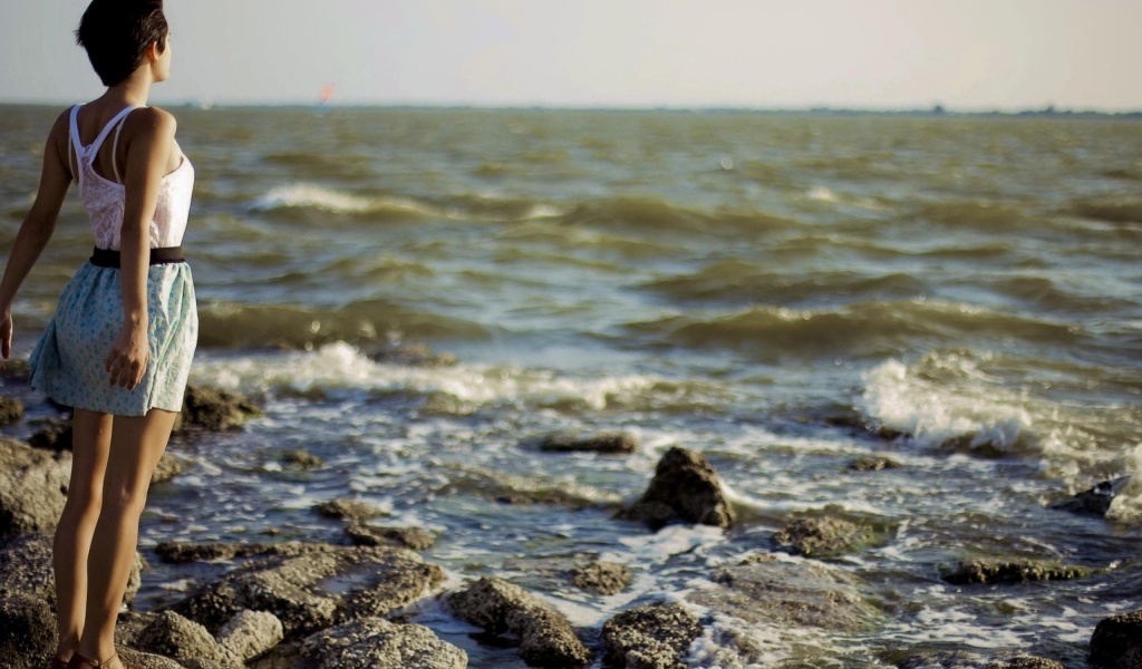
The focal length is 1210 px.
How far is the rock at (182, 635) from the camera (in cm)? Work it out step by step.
Edge pixels: (142, 629), (245, 668)
True size ≈ 40.0 cm
Size in the image = √((245 - 142)² + (668 - 629)²) = 110 px
Depth = focal length · true size / size in the image = 1210 · 40.0 / 110 = 440.0 cm
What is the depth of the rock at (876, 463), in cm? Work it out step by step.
Edge pixels: (846, 466), (899, 463)
True size ≈ 35.9 cm
Size in the image = √((899 - 846)² + (466 - 463)²) = 53 px
Depth = focal length · true size / size in the image = 1210 · 35.9 / 53 = 819.6 cm
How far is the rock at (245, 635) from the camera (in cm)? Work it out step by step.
Edge pixels: (230, 654), (273, 614)
True size ≈ 23.5 cm
Size in the image = √((273 - 230)² + (654 - 614)²) = 59 px
Depth = focal length · true size / size in the image = 1210 · 23.5 / 59 = 481.9 cm
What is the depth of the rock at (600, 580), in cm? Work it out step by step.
Edge pixels: (568, 571), (630, 582)
True size ≈ 29.8 cm
Size in the image = √((630 - 568)² + (582 - 571)²) = 63 px
Depth = focal length · true size / size in the image = 1210 · 29.8 / 63 = 572.3 cm
